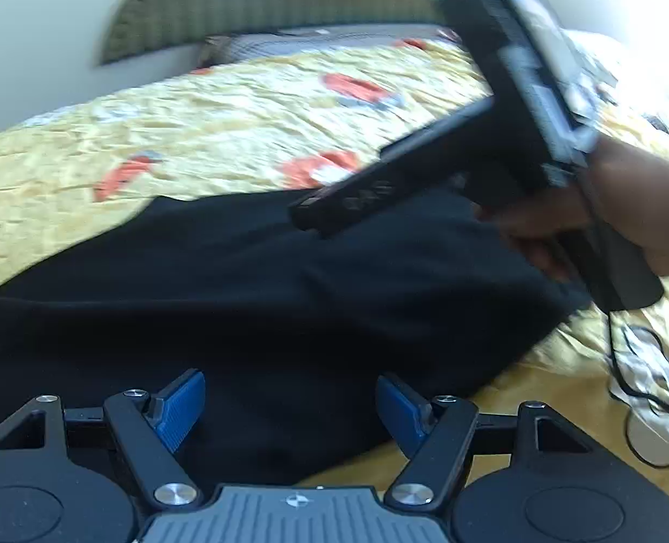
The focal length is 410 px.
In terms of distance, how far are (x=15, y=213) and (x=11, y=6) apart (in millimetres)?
1240

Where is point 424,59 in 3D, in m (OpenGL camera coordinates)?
(0.199, 0.447, -0.757)

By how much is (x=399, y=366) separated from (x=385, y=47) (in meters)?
0.884

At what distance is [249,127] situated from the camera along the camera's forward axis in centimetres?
43.1

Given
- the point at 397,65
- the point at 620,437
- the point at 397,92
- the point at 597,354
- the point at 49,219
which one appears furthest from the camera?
the point at 397,65

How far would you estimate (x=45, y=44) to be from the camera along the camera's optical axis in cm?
95.3

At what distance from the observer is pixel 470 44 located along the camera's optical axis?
0.121 meters

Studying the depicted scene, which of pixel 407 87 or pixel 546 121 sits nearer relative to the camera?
pixel 546 121

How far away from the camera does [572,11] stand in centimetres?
153.6

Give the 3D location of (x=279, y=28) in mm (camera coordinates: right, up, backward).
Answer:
(-191, 937, -1340)

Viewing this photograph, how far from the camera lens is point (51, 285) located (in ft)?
0.684

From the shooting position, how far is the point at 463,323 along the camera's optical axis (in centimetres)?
20.6

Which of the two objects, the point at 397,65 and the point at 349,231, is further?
the point at 397,65

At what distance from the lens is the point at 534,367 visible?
18.8 centimetres

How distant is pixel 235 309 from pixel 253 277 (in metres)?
0.025

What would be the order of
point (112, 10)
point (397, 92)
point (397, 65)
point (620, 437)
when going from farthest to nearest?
point (112, 10) > point (397, 65) > point (397, 92) > point (620, 437)

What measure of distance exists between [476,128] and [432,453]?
4.76 inches

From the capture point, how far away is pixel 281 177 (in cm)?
33.9

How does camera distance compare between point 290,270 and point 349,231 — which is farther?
point 349,231

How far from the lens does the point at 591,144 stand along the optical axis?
0.148 metres

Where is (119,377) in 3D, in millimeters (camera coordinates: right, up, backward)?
(-101, -51, -168)

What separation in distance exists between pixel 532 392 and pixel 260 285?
0.148 m

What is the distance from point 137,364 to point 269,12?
1513mm
